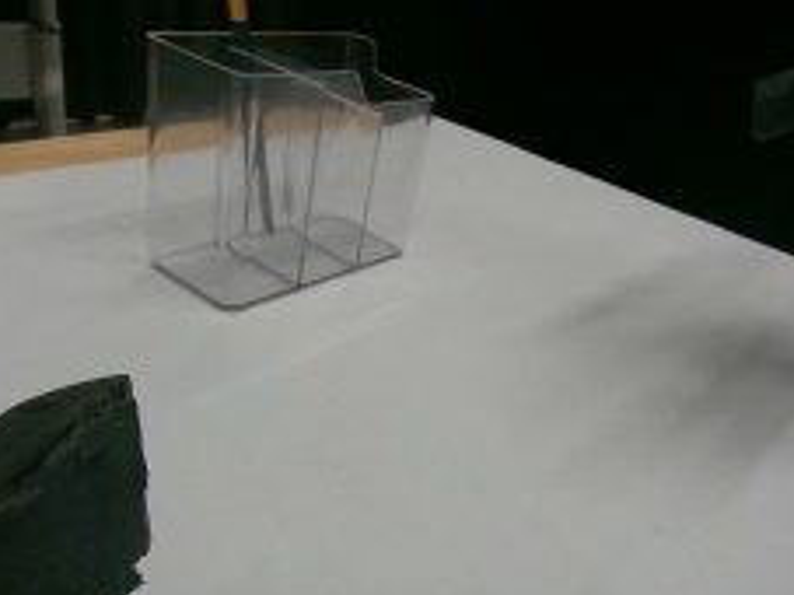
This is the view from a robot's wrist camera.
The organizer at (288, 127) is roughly 13.0 centimetres across.
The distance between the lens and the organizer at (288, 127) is 30.8 centimetres.
